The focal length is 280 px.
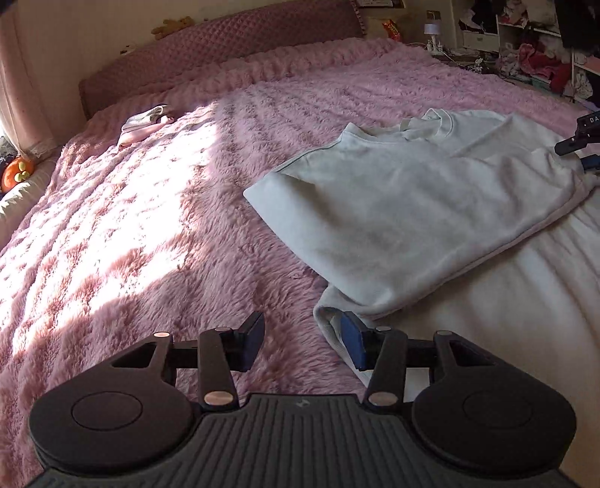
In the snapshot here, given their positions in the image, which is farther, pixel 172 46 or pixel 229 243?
pixel 172 46

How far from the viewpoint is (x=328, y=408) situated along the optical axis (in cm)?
5.8

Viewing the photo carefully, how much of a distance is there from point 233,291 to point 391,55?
1505 millimetres

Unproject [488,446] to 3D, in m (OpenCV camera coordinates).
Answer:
(0.038, 0.040, 0.036)

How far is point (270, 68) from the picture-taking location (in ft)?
4.172

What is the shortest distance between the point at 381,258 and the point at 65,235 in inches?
22.03

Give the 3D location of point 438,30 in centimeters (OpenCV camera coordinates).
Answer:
(79.6, -125.9, 110.1)

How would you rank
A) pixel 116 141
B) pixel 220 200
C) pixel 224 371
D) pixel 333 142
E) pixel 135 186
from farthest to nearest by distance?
pixel 116 141
pixel 135 186
pixel 333 142
pixel 220 200
pixel 224 371

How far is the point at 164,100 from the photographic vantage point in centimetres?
126.4

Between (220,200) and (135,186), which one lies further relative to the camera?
(135,186)

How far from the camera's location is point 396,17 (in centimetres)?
145.9

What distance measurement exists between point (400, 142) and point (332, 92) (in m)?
0.478

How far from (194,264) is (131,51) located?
7.215ft

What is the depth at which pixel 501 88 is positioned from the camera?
0.572 m

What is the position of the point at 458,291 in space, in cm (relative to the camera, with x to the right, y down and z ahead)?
(11.5, 3.1, 18.1)

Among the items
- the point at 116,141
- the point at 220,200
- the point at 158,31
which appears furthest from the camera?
the point at 158,31

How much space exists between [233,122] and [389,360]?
75.7cm

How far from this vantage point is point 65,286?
0.279 metres

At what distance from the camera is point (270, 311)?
0.681 ft

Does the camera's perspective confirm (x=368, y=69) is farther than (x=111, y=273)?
Yes

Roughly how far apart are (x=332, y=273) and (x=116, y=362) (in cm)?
15.5

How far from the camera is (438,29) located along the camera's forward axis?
109.6 cm

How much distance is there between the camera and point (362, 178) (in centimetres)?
31.2
